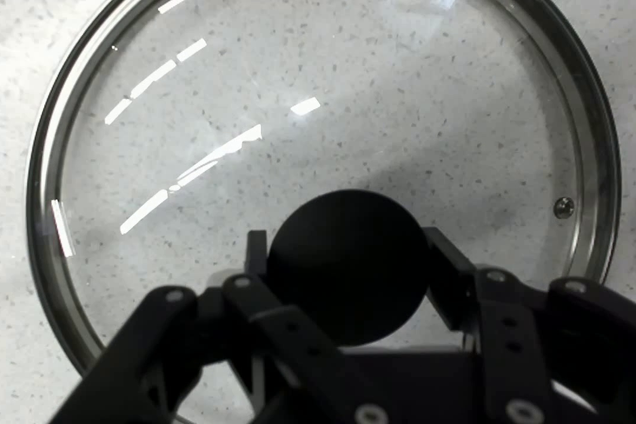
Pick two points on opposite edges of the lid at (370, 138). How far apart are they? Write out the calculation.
True span ≈ 28.2 cm
Edge pixels: (28, 196), (605, 99)
Span in the image = √((605 − 28)² + (196 − 99)²) = 585 px
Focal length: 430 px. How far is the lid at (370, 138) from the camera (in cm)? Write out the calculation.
Depth = focal length × true span / span in the image = 430 × 28.2 / 585 = 20.7 cm
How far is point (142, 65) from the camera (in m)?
0.205
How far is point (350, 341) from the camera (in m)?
0.147
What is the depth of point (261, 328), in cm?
9.5
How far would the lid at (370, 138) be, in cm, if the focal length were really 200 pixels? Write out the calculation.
Depth = focal length × true span / span in the image = 200 × 28.2 / 585 = 9.6 cm
